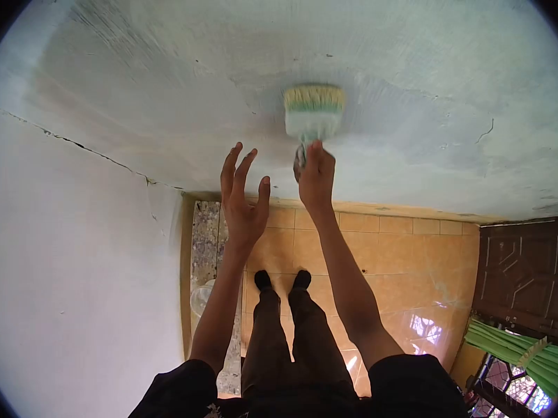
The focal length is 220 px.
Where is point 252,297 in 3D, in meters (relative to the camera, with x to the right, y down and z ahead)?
(-0.177, 0.588, 1.341)

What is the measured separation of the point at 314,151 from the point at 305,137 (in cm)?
2.5

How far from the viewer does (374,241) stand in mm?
1382

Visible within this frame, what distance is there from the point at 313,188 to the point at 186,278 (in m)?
0.88

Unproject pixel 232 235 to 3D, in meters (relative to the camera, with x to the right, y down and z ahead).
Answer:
(-0.076, 0.044, 0.349)

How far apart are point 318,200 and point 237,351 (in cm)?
92.1

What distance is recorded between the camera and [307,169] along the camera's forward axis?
0.31 metres

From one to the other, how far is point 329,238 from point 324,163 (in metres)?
0.13

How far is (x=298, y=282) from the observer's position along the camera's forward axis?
4.426 ft

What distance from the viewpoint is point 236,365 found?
0.85m

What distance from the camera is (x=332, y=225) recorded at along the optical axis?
1.138ft

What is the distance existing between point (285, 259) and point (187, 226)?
676 mm

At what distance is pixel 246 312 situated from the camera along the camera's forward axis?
1300 millimetres

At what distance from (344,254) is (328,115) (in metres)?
0.23

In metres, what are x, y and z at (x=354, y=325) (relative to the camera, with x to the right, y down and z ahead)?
(0.141, 0.216, 0.340)

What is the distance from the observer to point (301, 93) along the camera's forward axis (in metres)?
0.22

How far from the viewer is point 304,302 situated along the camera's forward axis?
1245mm

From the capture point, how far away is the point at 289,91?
0.733 feet
